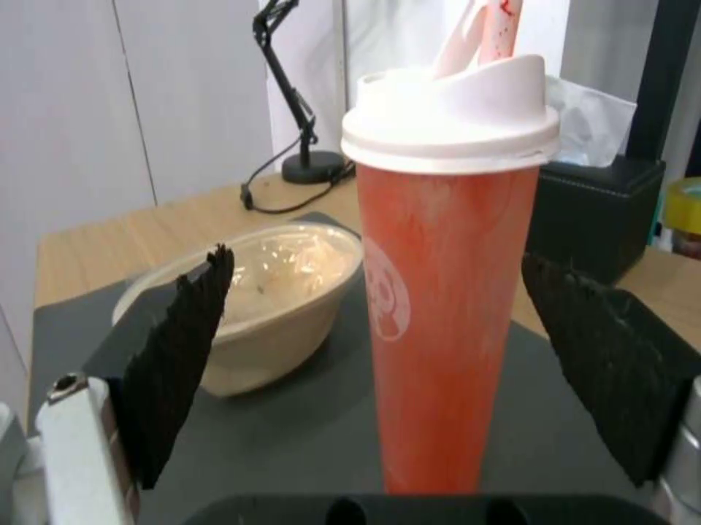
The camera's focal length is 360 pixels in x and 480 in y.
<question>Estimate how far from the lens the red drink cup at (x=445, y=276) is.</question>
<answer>Close to 0.131 m.</answer>
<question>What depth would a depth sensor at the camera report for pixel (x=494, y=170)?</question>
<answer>About 0.110 m from the camera.</answer>
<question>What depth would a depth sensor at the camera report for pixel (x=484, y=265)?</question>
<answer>The depth is 0.129 m.</answer>
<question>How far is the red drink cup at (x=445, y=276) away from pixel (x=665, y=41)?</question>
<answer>They're about 0.629 m apart.</answer>
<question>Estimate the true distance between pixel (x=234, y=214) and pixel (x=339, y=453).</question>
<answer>0.471 m or so.</answer>
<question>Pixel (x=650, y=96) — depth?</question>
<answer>It's about 0.546 m away.</answer>
